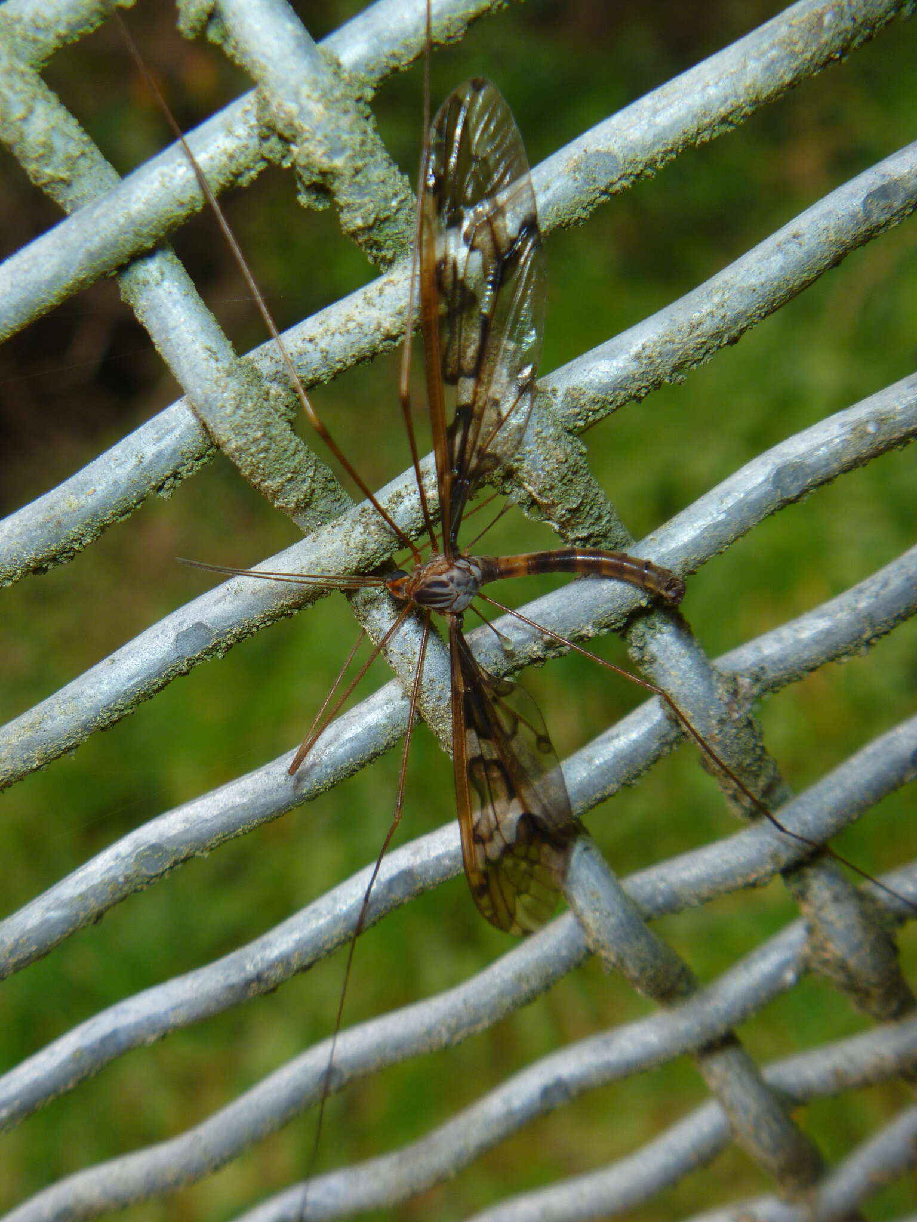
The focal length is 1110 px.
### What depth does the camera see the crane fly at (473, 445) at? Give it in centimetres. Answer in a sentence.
The estimated depth of the crane fly at (473, 445) from the camera is 5.9 cm.

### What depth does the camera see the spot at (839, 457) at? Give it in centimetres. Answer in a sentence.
The estimated depth of the spot at (839, 457) from the camera is 5.3 cm.

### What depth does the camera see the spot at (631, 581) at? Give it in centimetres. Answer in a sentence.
The estimated depth of the spot at (631, 581) from the camera is 5.5 cm.

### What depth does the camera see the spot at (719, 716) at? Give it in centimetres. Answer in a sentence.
The estimated depth of the spot at (719, 716) from the camera is 5.6 cm.

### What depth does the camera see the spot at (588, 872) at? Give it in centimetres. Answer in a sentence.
The estimated depth of the spot at (588, 872) from the camera is 5.7 cm.

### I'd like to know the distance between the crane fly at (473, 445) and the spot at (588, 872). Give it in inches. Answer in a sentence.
In the real scene, the crane fly at (473, 445) and the spot at (588, 872) are separated by 0.9 in, point to point.

